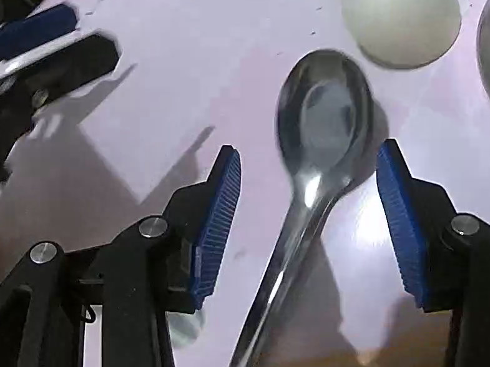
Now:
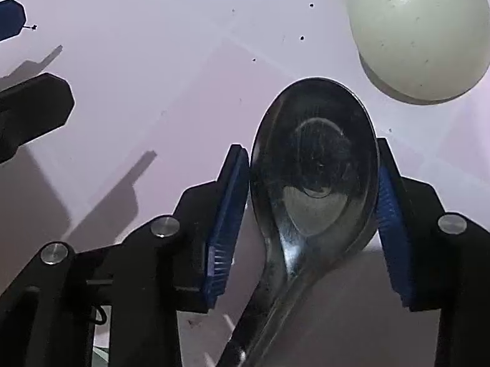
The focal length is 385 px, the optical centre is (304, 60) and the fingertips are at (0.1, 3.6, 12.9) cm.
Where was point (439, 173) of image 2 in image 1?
[423, 119]
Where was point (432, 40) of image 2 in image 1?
[411, 21]
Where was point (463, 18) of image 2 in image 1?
[434, 1]
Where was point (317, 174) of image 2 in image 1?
[325, 122]
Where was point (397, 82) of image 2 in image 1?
[385, 55]
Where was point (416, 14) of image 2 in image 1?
[396, 3]
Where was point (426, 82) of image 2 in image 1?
[408, 52]
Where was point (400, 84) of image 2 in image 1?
[387, 56]
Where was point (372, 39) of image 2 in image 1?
[363, 26]
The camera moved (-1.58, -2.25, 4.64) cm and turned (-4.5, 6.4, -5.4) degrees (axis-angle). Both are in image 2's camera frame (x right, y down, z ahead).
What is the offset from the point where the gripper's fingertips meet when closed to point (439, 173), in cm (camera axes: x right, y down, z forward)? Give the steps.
In image 1: (423, 119)
Lens distortion: noticeable, but triangulation still works here
Without the rotation = (423, 119) rotated by (4.5, -6.4, 5.4) degrees = (372, 96)
Parallax in y = 96 - 173 = -77 px
Pixels from centre = 96 - 60 = 36 px
Depth = (focal length · move down - pixels from centre · move ahead) / parallax = (385 · (-2.25) - 36 · 4.64) / (-77) = (-866.25 - 167.04) / (-77) = -1033.29 / (-77) = 13.4 cm
Right of the camera ≈ 5.1 cm
Down from the camera ≈ 4.2 cm
From the fingertips = (right, down, depth) - fingertips = (5.1, 4.2, 13.4) - (0.1, 3.6, 12.9) = (5.0, 0.6, 0.5) cm
Between the fingers? maybe
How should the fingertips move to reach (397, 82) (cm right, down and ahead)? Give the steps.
In image 1: (385, 55)
Lens distortion: small
Without the rotation = (385, 55) rotated by (4.5, -6.4, 5.4) degrees = (343, 31)
Parallax in x = 343 - 397 = -54 px
Pixels from centre = 343 - 304 = 39 px
Depth = (focal length · move right - pixels from centre · move ahead) / parallax = (385 · (-1.58) - 39 · 4.64) / (-54) = (-608.3 - 180.96) / (-54) = -789.26 / (-54) = 14.6 cm
Right of the camera = (x - centre x) · depth / focal length = (397 - 304) · 14.6 / 385 = 3.5 cm
Down from the camera = (y - centre y) · depth / focal length = (82 - 60) · 14.6 / 385 = 0.8 cm
From the fingertips = (right, down, depth) - fingertips = (3.5, 0.8, 14.6) - (0.1, 3.6, 12.9) = (3.4, -2.8, 1.7) cm
Between the fingers? no
